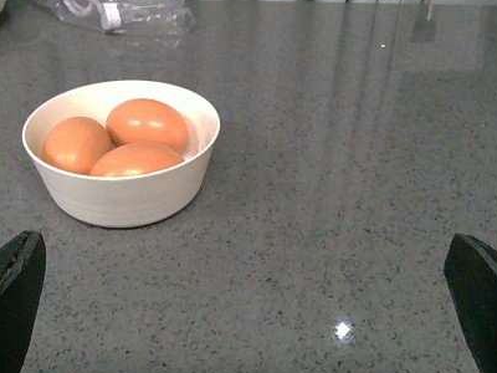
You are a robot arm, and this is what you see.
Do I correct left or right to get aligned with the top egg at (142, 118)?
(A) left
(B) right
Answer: A
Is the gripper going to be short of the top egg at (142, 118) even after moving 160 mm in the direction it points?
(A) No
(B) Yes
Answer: B
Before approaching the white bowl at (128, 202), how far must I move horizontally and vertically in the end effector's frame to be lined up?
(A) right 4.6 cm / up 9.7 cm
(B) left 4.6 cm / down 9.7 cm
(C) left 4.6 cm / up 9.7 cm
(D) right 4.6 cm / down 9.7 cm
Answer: B
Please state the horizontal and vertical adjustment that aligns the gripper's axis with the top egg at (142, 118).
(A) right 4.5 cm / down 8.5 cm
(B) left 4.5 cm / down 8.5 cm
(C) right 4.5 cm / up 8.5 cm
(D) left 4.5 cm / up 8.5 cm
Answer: B
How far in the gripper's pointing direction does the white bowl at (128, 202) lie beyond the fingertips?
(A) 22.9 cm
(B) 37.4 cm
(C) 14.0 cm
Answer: C
